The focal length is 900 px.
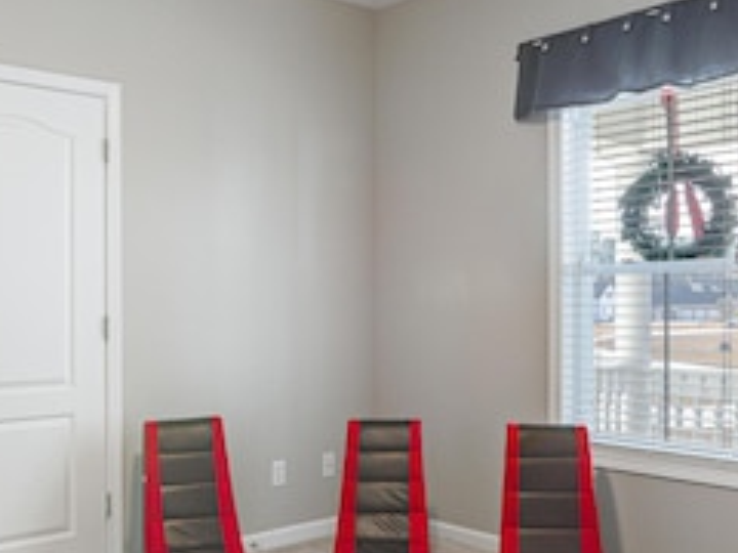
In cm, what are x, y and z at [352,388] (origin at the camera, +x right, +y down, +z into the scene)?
(-10, 61, 479)

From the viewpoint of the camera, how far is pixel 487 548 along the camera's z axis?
4.26m

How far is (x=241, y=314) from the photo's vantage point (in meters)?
4.33

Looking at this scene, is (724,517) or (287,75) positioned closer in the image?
(724,517)

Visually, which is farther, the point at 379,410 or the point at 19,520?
the point at 379,410

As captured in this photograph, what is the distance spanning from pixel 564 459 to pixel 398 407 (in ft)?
4.29

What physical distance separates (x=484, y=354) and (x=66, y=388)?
1.92 m

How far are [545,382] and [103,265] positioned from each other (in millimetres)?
2020

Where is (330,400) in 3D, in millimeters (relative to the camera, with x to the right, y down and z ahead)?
(-206, 659, 4685)

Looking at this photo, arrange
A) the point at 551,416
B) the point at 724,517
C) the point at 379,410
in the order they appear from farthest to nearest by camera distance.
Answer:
1. the point at 379,410
2. the point at 551,416
3. the point at 724,517

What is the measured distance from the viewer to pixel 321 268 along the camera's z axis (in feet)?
15.3

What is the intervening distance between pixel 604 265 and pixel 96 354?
7.24 feet

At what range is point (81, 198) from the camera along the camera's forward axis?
380 cm

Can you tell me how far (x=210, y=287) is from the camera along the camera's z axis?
4217mm

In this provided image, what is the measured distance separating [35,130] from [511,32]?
2.17 m

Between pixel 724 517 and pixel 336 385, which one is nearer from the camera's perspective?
pixel 724 517

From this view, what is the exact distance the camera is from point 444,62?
4.59 meters

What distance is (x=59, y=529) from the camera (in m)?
3.69

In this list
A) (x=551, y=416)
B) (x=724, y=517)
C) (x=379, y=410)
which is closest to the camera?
(x=724, y=517)

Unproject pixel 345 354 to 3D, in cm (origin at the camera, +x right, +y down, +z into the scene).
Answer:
(-13, 42, 477)

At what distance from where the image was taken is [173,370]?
13.4ft

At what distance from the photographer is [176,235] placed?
410 cm

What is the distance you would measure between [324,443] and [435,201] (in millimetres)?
1368
